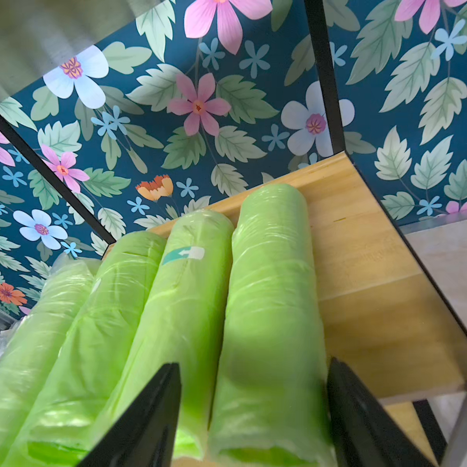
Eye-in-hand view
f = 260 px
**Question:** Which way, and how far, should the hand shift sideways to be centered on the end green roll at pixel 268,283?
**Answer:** Right 0.010 metres

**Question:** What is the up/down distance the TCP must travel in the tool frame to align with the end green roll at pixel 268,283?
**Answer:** Up 0.010 metres

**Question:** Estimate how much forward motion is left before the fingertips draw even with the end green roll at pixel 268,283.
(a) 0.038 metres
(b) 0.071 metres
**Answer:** (a) 0.038 metres

